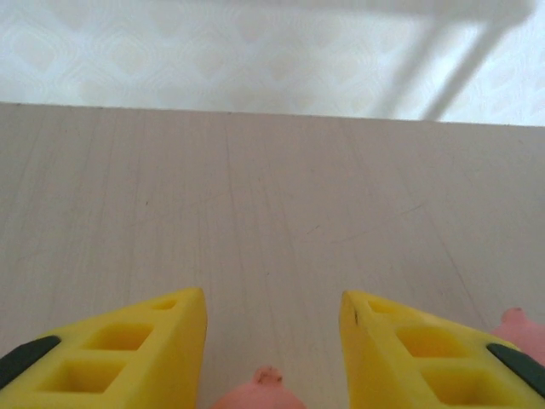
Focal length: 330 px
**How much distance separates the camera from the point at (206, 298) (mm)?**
111 mm.

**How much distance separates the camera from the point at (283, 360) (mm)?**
103 mm.

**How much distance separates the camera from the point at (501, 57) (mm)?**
341 mm.

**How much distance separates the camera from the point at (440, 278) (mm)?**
132 mm.

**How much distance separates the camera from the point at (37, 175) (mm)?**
128 mm.

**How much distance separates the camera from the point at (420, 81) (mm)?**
341 mm.

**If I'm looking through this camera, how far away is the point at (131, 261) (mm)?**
114 mm.

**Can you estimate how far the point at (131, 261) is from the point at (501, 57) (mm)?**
404 mm.

